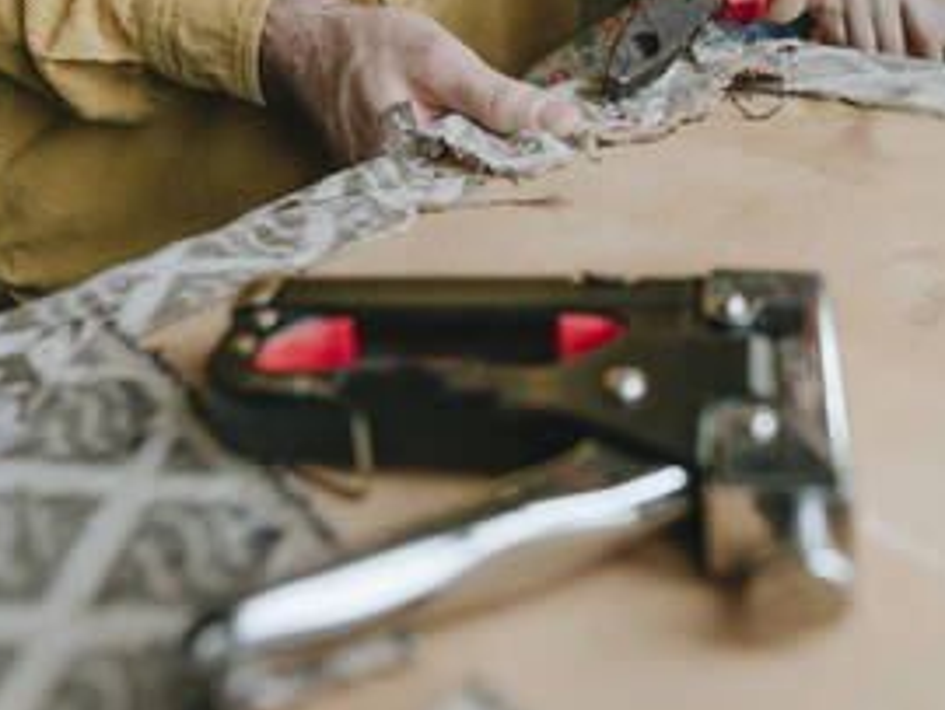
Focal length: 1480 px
Prompt: Next: overall length of the black staple gun. In inches, please.
Response: 6.7 inches.

